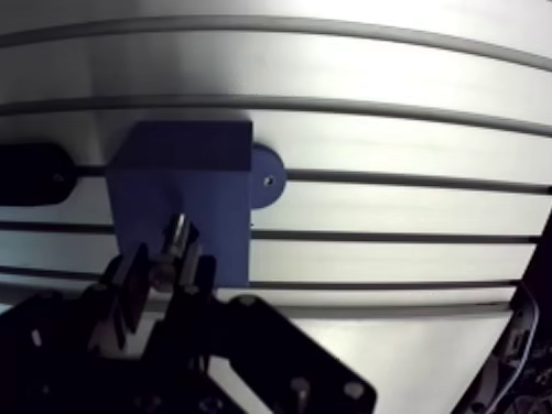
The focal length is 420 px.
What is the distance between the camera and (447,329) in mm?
360

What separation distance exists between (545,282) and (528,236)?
1761 mm

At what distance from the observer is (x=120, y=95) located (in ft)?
0.827

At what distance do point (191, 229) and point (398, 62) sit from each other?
0.160 metres

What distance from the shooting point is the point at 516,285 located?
35.4 centimetres

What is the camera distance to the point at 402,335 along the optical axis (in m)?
0.362

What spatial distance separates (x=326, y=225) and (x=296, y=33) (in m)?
0.138

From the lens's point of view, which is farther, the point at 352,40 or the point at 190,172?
the point at 352,40

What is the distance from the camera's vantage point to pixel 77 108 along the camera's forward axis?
255 mm

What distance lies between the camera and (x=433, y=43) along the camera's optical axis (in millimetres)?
243

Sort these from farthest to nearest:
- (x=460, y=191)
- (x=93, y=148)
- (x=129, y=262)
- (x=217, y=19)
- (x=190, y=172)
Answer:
(x=460, y=191) → (x=93, y=148) → (x=217, y=19) → (x=190, y=172) → (x=129, y=262)

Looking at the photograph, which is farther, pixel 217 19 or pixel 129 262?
pixel 217 19

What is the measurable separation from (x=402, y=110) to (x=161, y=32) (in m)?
0.161

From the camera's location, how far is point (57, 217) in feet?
0.967

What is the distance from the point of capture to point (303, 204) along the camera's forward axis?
11.70 inches

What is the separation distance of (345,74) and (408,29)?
0.051 m

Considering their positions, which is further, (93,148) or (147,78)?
(93,148)

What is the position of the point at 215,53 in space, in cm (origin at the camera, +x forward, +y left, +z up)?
(23.8, 3.5, 9.2)

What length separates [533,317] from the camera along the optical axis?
1.191 ft

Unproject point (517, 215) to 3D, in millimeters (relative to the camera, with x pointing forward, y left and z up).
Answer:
(309, -200, -6)

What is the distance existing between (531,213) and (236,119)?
25.2 cm

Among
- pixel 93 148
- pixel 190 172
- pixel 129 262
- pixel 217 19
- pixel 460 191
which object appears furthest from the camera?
pixel 460 191

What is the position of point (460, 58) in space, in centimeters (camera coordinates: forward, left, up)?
(24.2, -12.0, 9.5)
